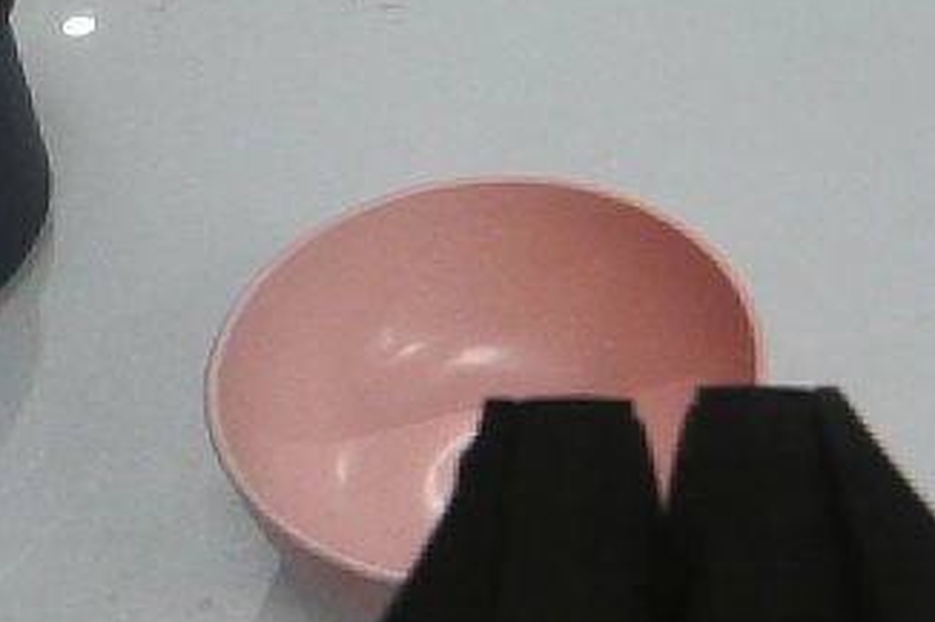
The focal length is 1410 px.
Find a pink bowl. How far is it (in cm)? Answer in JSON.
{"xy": [445, 299], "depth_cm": 39.7}
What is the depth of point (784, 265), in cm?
45.9
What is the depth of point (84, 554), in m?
0.36
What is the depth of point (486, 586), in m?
0.09
